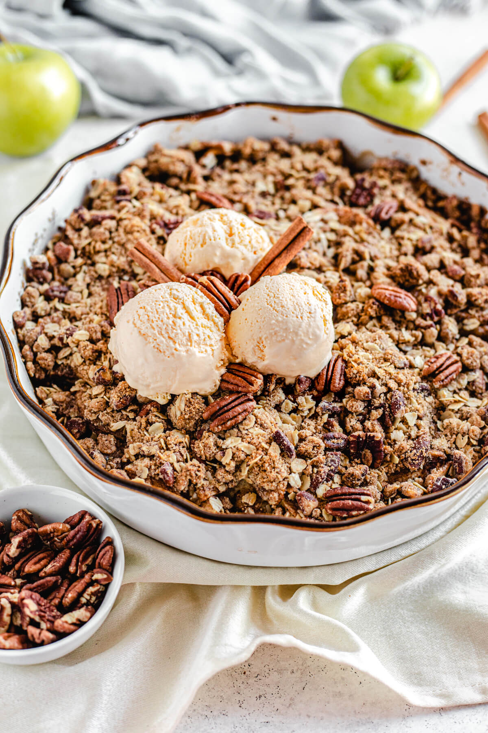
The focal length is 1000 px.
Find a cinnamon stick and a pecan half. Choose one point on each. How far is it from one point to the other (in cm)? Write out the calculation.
Cinnamon stick: pixel (283, 250), depth ≈ 52.5 cm
Pecan half: pixel (216, 294), depth ≈ 50.0 cm
Offset in the image plane ≈ 4.3 cm
Depth offset = 52.5 - 50.0 = 2.5 cm
Distance = sqrt(offset in the image plane^2 + depth offset^2) = sqrt(4.3^2 + 2.5^2) = 5.0 cm
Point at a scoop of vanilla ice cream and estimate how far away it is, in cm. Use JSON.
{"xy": [170, 342], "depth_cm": 47.7}
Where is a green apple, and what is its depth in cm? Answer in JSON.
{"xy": [393, 85], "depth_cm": 66.8}
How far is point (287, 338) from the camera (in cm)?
48.3
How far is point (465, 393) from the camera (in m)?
0.513
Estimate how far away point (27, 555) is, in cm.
46.9
